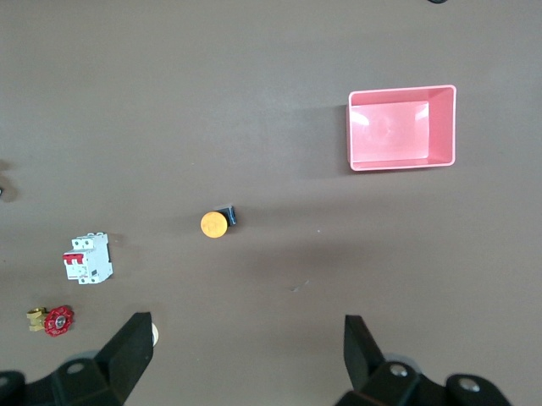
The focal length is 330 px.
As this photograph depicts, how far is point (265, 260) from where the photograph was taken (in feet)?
1.84

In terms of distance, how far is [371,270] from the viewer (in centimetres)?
55.4

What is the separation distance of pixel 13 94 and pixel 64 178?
15.9 cm

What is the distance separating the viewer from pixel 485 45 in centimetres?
49.3

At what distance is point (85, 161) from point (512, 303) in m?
0.76

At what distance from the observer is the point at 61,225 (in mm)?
575

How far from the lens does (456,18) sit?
0.49 metres

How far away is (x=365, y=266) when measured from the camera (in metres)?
0.55

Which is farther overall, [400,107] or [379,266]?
[379,266]

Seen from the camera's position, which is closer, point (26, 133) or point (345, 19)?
point (345, 19)

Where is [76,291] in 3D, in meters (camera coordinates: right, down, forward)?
(-0.358, 0.159, 0.592)

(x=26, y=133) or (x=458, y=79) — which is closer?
(x=458, y=79)

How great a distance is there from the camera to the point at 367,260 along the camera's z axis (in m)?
0.55

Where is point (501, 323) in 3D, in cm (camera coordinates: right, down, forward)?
(39.0, 20.4, 55.4)

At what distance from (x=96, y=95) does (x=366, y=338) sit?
0.58 metres

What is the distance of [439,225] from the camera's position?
1.760ft

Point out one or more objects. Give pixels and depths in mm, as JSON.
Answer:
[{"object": "box", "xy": [401, 128], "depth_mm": 516}, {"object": "button", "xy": [216, 223], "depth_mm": 477}]

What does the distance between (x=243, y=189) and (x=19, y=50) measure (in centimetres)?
43.3
